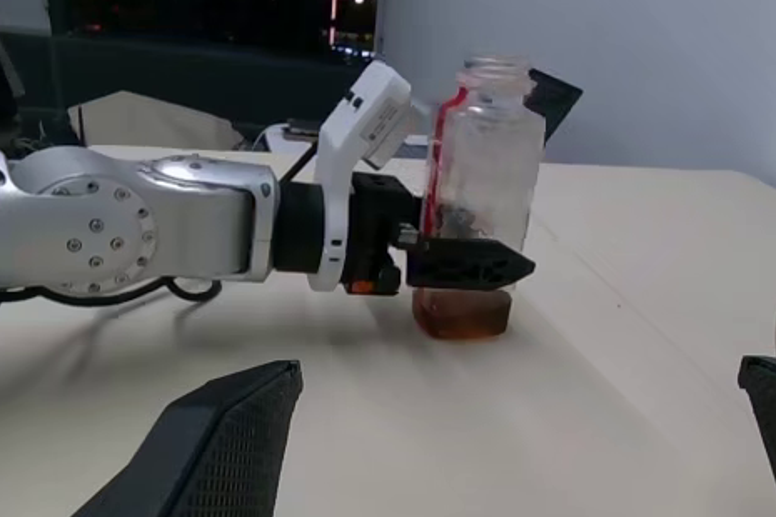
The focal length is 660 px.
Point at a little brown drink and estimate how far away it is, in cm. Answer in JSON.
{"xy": [461, 311], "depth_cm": 41.1}
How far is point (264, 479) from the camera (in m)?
0.086
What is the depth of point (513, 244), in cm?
40.0
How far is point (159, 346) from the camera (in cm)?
36.2
